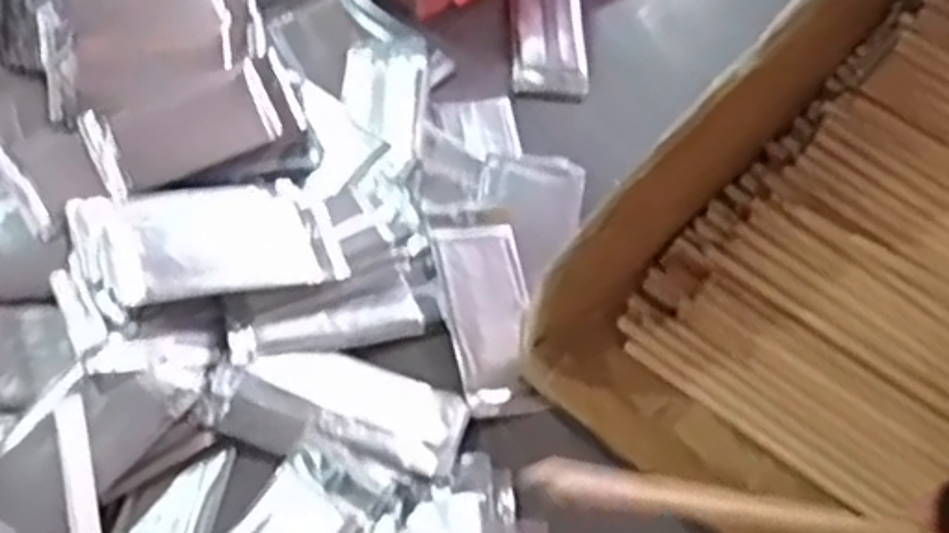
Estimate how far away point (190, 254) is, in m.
0.54
